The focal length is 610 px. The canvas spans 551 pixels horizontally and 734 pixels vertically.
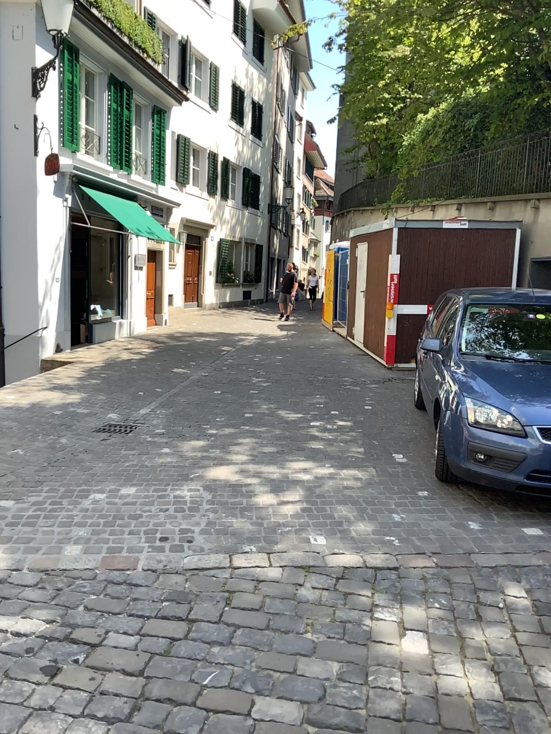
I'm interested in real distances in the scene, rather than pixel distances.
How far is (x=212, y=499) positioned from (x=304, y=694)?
78.4 inches

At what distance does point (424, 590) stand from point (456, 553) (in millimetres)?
529

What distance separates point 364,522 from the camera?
394 centimetres

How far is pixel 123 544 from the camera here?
11.4 ft

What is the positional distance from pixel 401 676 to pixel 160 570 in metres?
1.37

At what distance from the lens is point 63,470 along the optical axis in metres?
4.59

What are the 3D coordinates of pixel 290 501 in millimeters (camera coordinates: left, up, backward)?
(-91, -943, -4203)

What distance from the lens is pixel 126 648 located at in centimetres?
254

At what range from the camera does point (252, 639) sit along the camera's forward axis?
2.63 m

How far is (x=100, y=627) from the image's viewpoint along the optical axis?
8.79 feet

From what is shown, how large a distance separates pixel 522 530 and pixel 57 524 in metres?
2.89

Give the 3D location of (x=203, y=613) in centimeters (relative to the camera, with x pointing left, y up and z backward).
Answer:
(34, -115, -282)

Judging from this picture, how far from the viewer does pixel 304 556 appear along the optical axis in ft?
11.3

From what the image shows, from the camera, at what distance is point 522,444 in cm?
391

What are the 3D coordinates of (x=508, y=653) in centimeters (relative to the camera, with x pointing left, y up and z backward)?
(-99, -123, -260)

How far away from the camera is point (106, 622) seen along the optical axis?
2.72 meters
